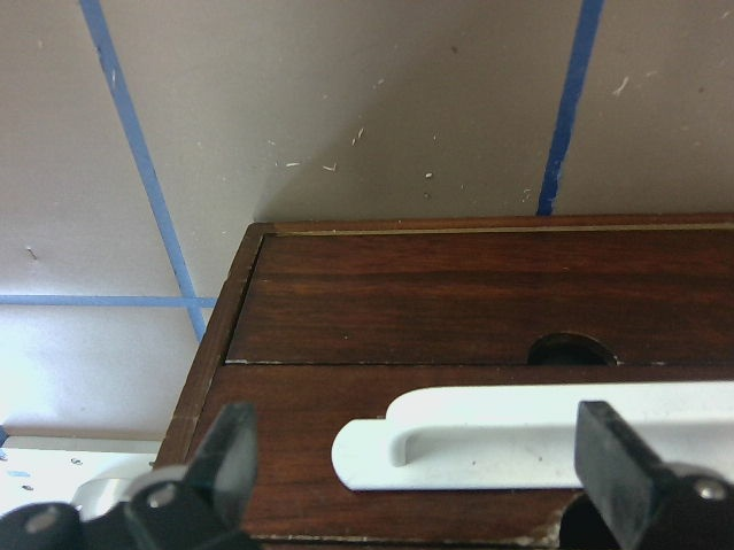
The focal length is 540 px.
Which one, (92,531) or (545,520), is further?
(545,520)

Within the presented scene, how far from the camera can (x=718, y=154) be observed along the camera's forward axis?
292 millimetres

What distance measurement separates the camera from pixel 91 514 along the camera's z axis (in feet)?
1.602

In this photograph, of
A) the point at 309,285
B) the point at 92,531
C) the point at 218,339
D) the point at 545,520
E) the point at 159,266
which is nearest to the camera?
the point at 92,531

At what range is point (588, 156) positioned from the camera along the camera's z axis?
0.977ft

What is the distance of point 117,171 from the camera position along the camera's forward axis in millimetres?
323

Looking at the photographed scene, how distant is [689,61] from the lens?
26.1 cm

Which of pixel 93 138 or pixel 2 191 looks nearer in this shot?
pixel 93 138

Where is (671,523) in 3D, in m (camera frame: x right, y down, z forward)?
(0.046, 0.038, 0.080)

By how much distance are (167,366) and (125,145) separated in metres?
0.202

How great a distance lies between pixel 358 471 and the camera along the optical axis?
0.202 m

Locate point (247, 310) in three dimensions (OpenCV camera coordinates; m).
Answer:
(-0.062, 0.018, 0.279)

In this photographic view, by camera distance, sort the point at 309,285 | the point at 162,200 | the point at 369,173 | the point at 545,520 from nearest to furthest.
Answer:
the point at 545,520 < the point at 309,285 < the point at 369,173 < the point at 162,200

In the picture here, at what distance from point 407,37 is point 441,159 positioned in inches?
2.74

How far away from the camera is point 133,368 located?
0.448m

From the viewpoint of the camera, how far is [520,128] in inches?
11.38

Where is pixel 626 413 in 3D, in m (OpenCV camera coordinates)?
(0.091, 0.049, 0.187)

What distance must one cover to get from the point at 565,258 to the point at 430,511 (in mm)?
162

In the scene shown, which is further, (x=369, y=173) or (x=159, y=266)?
(x=159, y=266)

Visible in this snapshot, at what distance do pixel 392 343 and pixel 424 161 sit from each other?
0.366ft

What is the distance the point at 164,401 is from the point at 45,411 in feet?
0.395

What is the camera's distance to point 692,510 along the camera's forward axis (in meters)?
0.088

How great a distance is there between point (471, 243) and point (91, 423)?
15.92 inches
